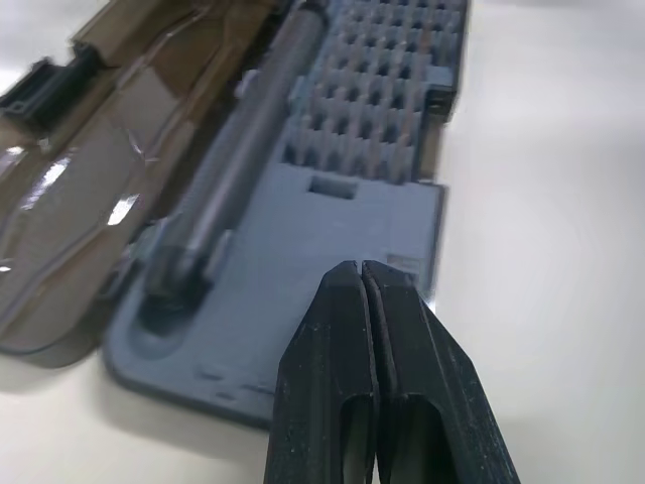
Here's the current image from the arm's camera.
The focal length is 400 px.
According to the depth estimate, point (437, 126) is 147 millimeters from the camera.
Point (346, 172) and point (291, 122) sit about 28 millimeters from each other.
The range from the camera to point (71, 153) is 146 millimeters.
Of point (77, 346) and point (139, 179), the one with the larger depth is point (139, 179).
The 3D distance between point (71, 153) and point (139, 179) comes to 34 millimeters.
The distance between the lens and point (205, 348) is 96 millimeters.
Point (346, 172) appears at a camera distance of 126 millimeters.
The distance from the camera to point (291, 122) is 136 millimeters.
